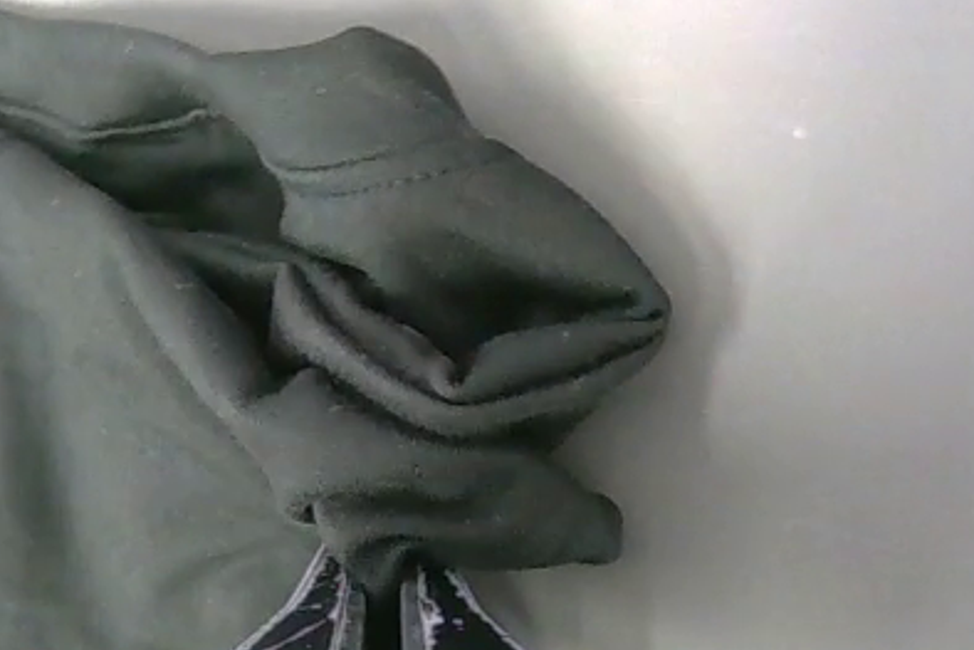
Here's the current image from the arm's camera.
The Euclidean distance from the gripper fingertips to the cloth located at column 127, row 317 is 5.9 centimeters.
